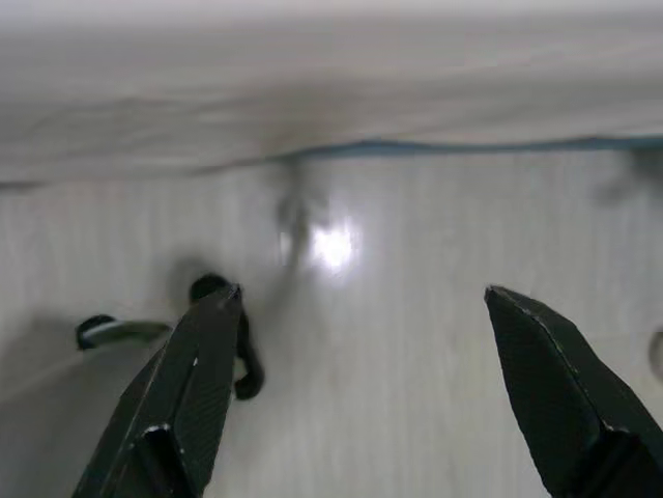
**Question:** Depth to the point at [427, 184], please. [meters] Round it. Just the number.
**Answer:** 0.62

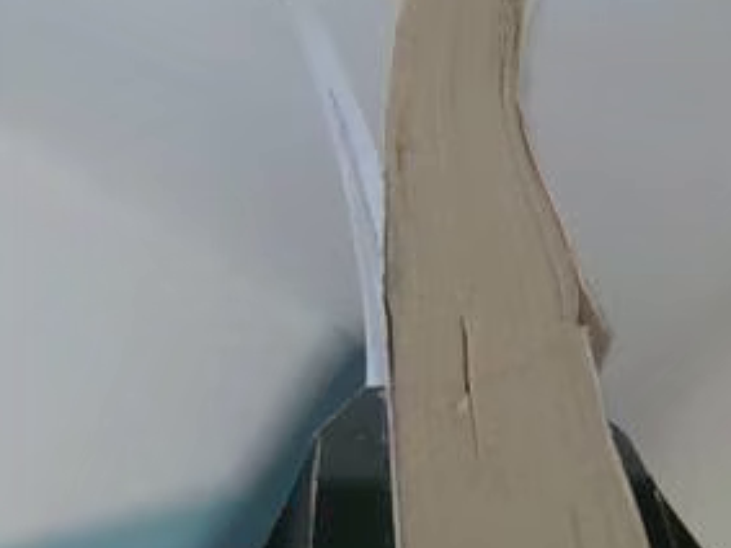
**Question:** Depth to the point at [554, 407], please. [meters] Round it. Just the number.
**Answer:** 0.07

